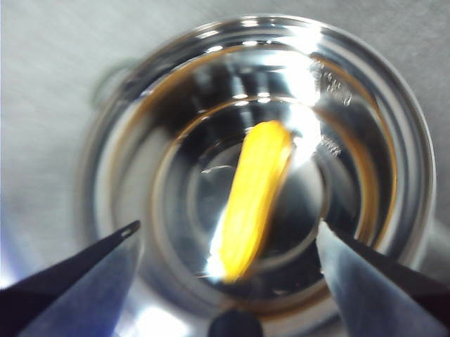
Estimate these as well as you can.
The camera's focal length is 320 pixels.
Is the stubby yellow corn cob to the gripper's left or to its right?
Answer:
right
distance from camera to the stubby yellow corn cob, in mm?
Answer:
244
